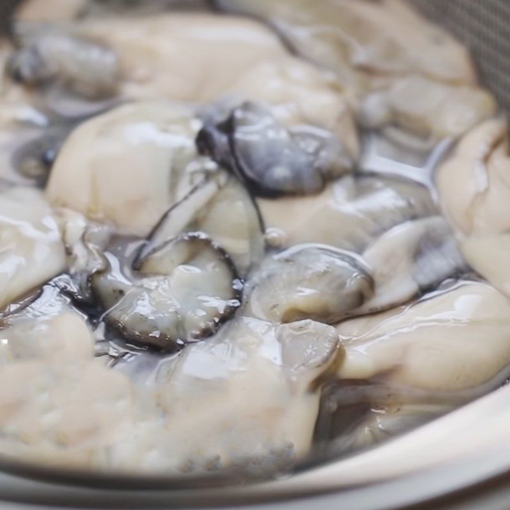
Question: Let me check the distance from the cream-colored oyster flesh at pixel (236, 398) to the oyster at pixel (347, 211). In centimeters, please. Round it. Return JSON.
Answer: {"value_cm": 6}

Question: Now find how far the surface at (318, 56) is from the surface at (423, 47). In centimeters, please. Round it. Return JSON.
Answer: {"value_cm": 3}

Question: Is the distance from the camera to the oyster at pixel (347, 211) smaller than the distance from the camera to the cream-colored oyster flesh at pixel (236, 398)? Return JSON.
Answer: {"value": false}

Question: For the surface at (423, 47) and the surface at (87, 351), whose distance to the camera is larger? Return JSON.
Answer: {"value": "surface at (423, 47)"}

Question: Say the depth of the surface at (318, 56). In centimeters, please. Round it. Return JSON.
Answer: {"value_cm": 35}

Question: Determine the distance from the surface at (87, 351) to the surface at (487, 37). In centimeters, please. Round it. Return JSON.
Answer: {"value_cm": 17}

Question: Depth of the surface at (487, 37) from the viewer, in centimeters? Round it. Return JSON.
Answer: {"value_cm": 36}

